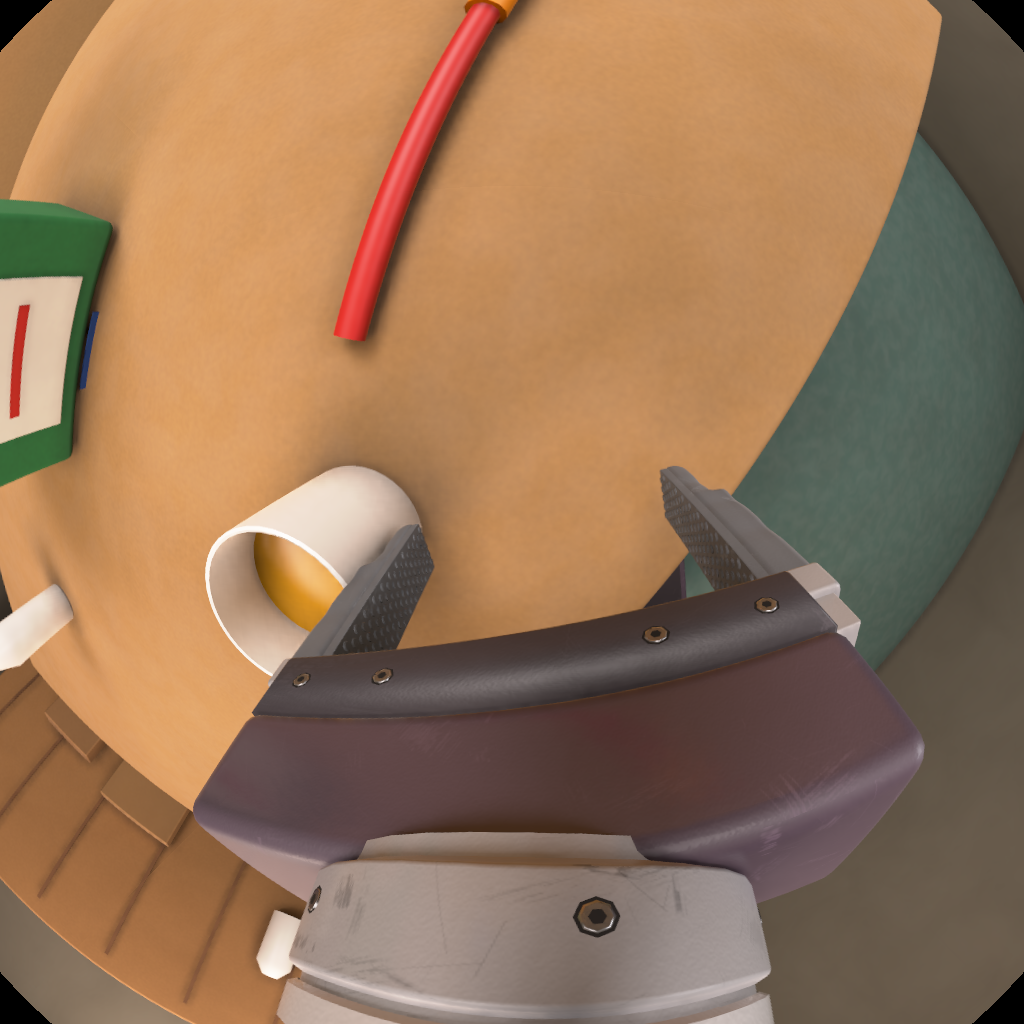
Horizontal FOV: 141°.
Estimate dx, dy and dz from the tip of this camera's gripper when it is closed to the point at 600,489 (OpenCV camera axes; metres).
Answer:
(0.035, -0.016, 0.038)

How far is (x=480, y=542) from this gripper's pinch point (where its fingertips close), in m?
0.064

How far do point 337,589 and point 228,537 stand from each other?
0.210 feet

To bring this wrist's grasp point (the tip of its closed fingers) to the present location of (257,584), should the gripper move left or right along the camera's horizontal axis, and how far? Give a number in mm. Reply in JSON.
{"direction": "left", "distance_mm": 149}

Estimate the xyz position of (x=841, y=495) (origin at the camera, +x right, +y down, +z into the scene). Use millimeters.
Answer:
(947, -47, 930)

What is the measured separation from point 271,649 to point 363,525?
0.280ft

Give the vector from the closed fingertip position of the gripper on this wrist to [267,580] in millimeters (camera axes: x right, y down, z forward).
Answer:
(-144, 33, 8)

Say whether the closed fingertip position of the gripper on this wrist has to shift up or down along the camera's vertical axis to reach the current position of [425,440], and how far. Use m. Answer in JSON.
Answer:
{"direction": "up", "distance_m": 0.043}

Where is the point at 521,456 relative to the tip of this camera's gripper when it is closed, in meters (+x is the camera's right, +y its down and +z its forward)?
(-0.008, -0.033, 0.034)

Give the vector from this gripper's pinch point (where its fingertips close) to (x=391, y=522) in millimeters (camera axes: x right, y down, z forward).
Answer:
(-72, 1, 12)

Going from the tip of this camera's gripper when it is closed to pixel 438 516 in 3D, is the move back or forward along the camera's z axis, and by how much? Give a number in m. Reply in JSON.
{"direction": "forward", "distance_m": 0.050}

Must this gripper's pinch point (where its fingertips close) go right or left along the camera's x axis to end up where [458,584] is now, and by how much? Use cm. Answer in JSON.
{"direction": "left", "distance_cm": 4.6}

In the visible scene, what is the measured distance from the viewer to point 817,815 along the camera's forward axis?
0.028 meters

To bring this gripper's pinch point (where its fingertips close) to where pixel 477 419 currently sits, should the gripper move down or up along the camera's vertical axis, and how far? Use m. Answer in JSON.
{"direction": "up", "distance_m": 0.052}

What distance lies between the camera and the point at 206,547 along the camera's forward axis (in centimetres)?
25.8

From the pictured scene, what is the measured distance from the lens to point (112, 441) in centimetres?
23.1

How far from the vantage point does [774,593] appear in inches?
2.49

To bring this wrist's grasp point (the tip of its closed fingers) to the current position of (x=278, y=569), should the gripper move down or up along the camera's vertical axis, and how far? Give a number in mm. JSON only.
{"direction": "down", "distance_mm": 26}

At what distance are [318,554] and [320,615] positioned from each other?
7.6 centimetres

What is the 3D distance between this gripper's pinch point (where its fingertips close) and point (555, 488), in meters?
0.044
